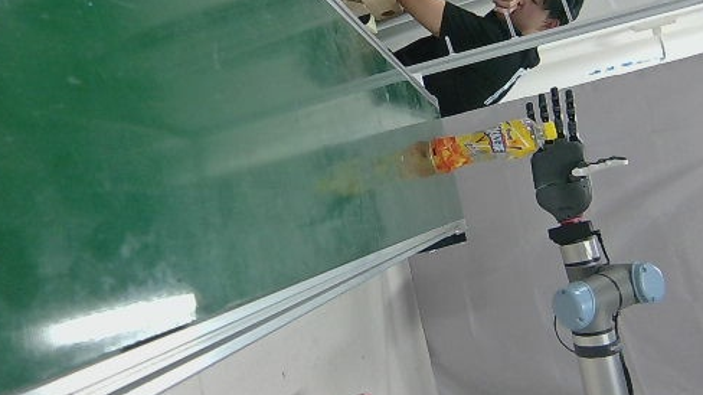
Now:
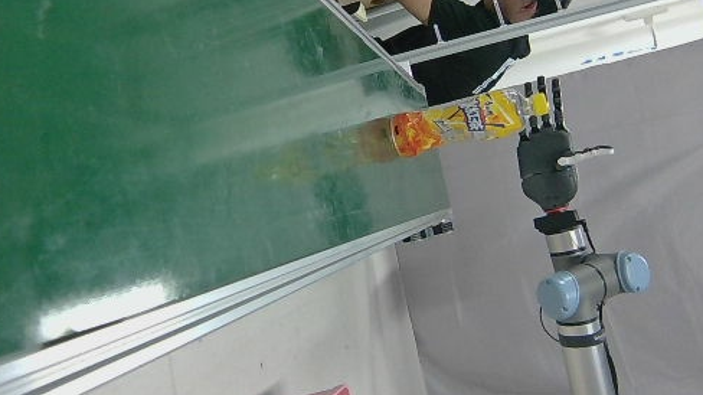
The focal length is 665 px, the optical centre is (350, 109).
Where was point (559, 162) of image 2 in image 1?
[573, 172]
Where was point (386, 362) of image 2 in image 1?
[400, 372]
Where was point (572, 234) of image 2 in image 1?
[587, 244]
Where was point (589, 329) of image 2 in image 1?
[605, 339]
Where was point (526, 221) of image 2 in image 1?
[539, 231]
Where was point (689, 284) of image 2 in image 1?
[702, 296]
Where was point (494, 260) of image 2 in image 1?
[507, 270]
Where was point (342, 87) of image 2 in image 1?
[354, 98]
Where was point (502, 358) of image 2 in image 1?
[514, 369]
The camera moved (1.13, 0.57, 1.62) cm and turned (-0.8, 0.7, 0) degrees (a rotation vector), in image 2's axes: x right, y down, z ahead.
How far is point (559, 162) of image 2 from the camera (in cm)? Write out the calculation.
Match in image 1: (573, 172)
Lens distortion: small
Without the rotation = (573, 172) rotated by (0.8, -0.7, 0) degrees = (564, 162)
Disparity in x = 564 - 559 = 5 px, too small to triangulate
Depth by eye: about 129.8 cm
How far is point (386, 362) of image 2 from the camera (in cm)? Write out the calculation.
Match in image 1: (400, 372)
Lens distortion: small
Without the rotation = (400, 372) rotated by (0.8, -0.7, 0) degrees = (392, 361)
Disparity in x = 392 - 386 = 6 px, too small to triangulate
Depth by eye: about 137.8 cm
